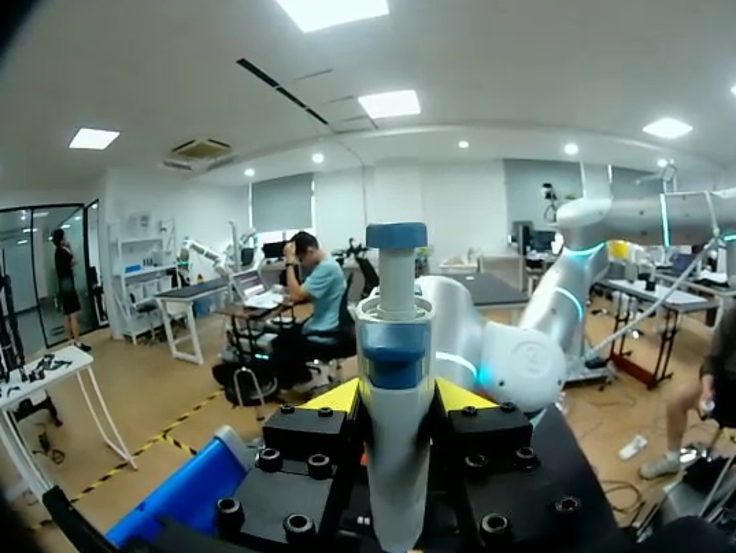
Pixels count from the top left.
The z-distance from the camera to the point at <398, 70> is 206.2 centimeters.
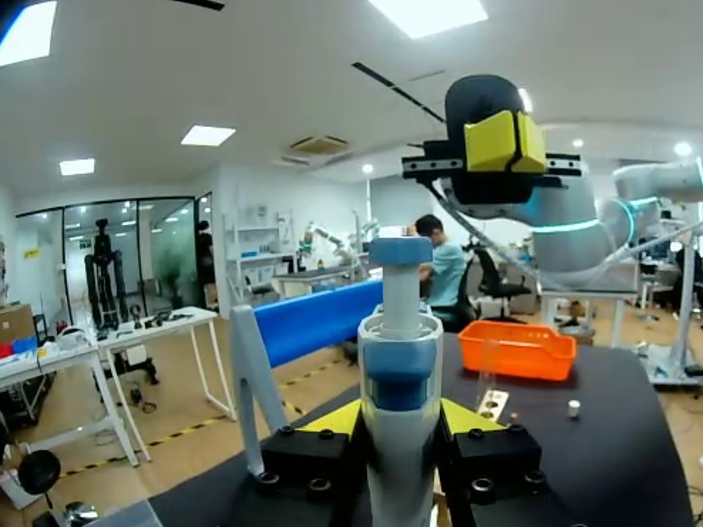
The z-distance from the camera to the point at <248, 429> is 34.7 centimeters.
